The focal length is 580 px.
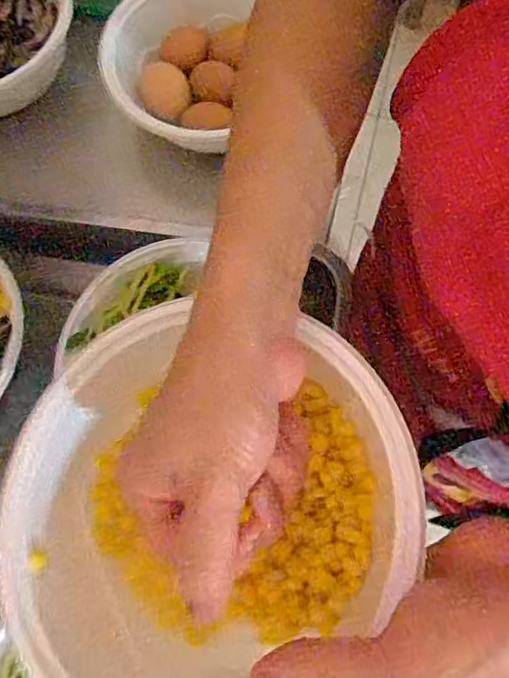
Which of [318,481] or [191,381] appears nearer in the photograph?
[191,381]

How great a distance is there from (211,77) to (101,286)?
21.4 centimetres

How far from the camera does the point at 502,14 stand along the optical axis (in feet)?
0.75

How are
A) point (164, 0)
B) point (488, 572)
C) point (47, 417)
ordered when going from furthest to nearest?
point (164, 0) > point (47, 417) > point (488, 572)

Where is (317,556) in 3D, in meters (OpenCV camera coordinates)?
(0.029, 0.097, 0.299)

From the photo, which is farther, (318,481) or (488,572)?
(318,481)

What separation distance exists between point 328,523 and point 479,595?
0.09m

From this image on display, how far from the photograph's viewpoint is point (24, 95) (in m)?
0.50

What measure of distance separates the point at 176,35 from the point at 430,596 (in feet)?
1.48

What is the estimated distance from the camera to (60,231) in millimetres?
459

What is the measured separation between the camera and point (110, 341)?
0.29m

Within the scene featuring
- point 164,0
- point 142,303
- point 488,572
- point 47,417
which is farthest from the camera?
point 164,0

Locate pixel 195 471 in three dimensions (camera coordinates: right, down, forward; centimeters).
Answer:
(-2.2, 4.6, 23.1)

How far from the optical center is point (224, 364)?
23.5 centimetres

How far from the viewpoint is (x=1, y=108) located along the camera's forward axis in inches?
19.54

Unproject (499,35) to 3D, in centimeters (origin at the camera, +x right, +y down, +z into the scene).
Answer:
(10.7, -13.1, 23.1)

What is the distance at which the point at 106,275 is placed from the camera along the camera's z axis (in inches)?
16.35

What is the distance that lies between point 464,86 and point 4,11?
1.487 ft

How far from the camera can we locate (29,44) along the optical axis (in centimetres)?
49.2

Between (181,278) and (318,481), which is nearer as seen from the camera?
(318,481)

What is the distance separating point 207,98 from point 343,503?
351 millimetres

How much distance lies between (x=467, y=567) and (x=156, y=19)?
1.506ft

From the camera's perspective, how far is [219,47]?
1.591 ft
